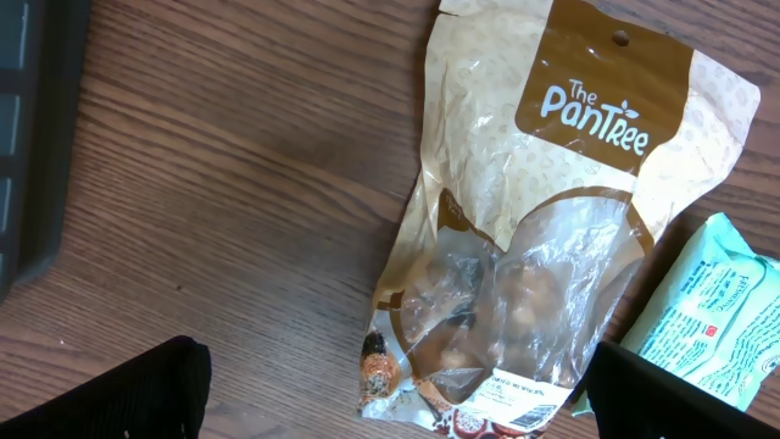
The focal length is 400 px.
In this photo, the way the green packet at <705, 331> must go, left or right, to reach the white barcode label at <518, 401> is left.
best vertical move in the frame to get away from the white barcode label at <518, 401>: up
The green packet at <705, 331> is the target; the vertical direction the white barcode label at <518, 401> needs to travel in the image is up.
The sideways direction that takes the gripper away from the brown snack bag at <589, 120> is left.
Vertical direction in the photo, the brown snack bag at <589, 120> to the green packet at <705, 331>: down.
